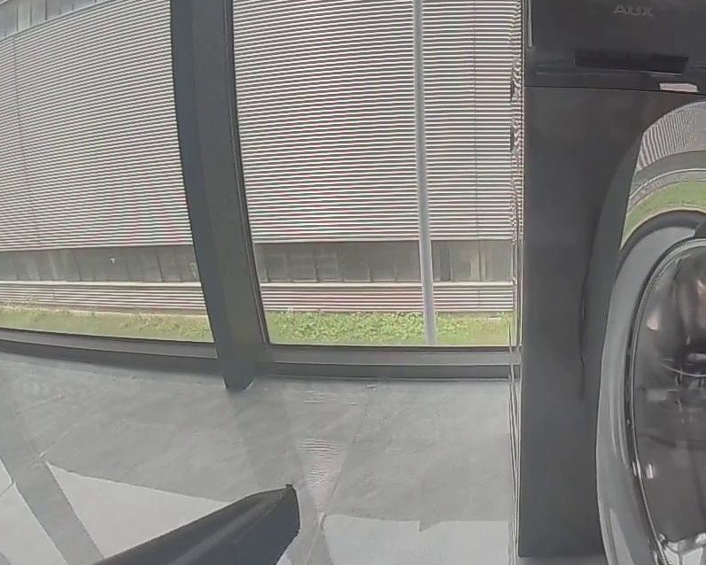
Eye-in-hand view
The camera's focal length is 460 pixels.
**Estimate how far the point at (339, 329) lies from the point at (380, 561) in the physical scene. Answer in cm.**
71.9 cm.

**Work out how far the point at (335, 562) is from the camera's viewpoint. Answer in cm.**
73.5 cm.

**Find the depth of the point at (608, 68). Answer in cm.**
37.3 cm.

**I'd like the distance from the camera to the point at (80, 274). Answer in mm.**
1576 mm.

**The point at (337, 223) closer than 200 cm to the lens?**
Yes.

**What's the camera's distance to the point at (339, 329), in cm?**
135.4 cm.

